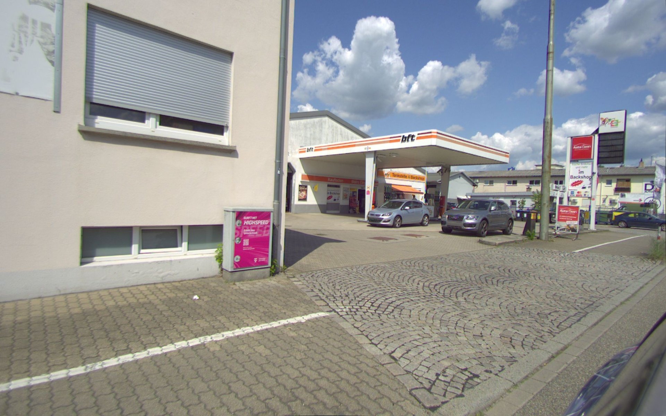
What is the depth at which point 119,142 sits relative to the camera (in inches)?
184

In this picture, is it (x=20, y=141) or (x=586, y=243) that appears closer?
(x=20, y=141)

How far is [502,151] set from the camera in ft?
74.2

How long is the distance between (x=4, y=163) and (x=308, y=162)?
23.7 meters

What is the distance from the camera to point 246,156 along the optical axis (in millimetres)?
5876

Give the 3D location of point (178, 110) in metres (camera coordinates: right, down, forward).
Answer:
(-2.27, -1.37, 5.21)

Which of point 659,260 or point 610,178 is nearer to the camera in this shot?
point 659,260

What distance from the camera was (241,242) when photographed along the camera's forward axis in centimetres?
546

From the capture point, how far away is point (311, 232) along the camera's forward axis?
14612 millimetres

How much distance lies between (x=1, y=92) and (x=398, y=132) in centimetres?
1747

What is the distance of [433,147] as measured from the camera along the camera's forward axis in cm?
1882

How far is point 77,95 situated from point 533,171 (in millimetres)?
77563

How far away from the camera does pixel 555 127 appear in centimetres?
1429

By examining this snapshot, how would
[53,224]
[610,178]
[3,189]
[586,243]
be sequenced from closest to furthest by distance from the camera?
[3,189]
[53,224]
[586,243]
[610,178]

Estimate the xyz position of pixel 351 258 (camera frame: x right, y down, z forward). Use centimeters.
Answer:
(54, 125, 823)

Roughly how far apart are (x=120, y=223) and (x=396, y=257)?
240 inches

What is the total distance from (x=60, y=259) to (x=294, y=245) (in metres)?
6.10

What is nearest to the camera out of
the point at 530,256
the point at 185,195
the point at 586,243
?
the point at 185,195

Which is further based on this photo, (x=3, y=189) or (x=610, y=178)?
(x=610, y=178)

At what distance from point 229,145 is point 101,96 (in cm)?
179

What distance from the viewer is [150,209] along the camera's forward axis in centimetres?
495

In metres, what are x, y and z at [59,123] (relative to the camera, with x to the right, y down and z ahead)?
(-3.32, -0.95, 4.24)

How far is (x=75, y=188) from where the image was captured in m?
4.38
